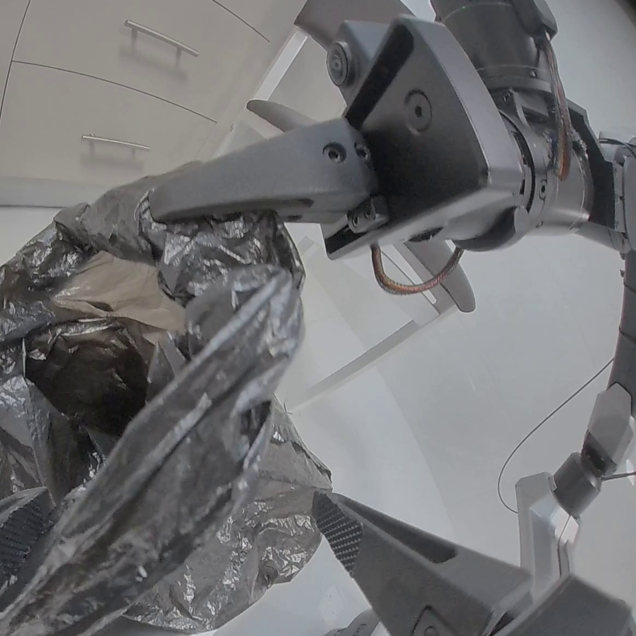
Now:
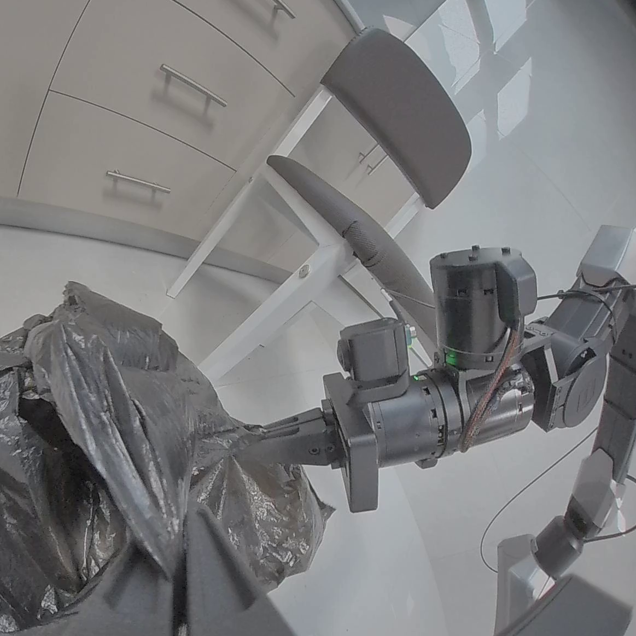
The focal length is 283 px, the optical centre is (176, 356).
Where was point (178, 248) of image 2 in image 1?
hidden
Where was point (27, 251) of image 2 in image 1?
[10, 229]
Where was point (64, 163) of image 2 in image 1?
[36, 133]
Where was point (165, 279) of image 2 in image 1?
hidden
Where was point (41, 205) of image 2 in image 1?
[18, 180]
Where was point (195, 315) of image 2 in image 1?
hidden
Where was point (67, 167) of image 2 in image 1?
[40, 136]
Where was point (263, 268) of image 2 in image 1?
hidden
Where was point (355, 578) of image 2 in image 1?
hidden
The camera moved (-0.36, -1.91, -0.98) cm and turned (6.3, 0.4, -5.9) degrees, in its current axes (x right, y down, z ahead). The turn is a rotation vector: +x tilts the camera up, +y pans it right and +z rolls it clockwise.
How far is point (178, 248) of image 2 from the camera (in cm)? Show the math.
Same point in image 1: hidden, so can't triangulate
Depth ≈ 80.5 cm
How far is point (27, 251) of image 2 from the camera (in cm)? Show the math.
Same point in image 1: (10, 229)
Lens distortion: too large to triangulate
Depth ≈ 55.7 cm
